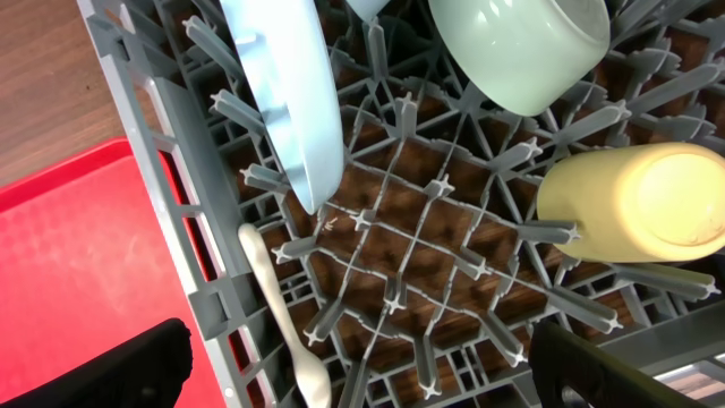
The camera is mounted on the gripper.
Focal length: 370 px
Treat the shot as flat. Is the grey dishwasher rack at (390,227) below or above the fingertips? Above
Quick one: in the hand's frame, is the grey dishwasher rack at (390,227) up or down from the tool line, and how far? Down 6.6 centimeters
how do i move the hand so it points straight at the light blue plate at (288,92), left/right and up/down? Left 2.5 centimeters and up 5.3 centimeters
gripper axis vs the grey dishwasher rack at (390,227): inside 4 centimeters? Nope
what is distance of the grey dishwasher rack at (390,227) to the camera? 28.9 centimeters
